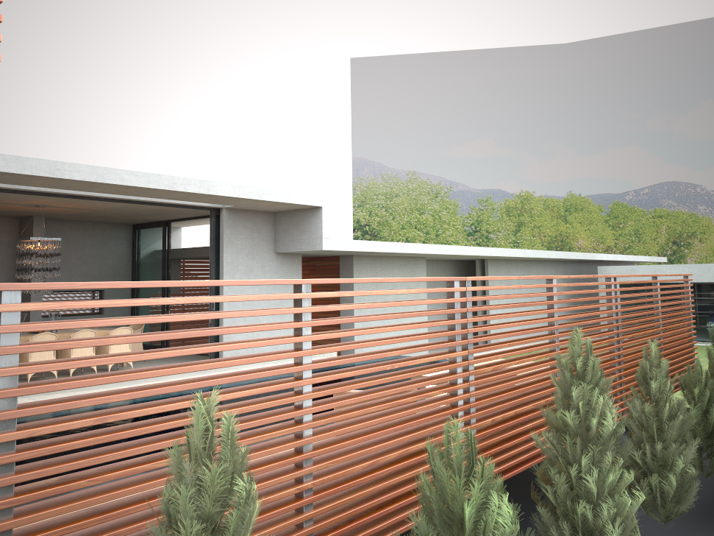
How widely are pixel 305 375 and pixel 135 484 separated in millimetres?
1186

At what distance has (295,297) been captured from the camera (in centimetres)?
389

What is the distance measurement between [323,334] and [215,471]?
1.79 metres

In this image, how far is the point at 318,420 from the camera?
4.06 metres

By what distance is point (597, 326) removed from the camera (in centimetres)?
773

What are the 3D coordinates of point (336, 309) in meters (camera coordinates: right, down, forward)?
(-0.13, 0.26, 4.17)

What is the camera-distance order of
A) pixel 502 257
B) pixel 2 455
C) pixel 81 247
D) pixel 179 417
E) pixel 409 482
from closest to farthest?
pixel 2 455 < pixel 179 417 < pixel 409 482 < pixel 81 247 < pixel 502 257

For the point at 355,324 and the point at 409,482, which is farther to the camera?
the point at 355,324

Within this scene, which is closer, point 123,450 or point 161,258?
point 123,450

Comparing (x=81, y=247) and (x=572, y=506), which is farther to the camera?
(x=81, y=247)

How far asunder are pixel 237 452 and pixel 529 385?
14.2 ft

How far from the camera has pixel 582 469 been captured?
200 inches

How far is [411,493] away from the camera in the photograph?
483cm

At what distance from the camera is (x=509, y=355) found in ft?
19.4

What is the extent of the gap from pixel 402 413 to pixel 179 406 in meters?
1.88

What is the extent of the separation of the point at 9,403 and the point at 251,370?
4.41 feet

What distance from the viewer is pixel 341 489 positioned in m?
4.17

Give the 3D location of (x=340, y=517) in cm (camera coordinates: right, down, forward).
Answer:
(-11, 153, 416)

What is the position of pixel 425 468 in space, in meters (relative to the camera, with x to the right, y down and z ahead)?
(0.50, 1.45, 4.87)

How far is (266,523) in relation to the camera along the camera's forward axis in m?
3.80

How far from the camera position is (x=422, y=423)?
5106 millimetres

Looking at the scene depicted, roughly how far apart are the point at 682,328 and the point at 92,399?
991 centimetres

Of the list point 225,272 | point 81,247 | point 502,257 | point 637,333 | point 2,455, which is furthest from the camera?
point 502,257
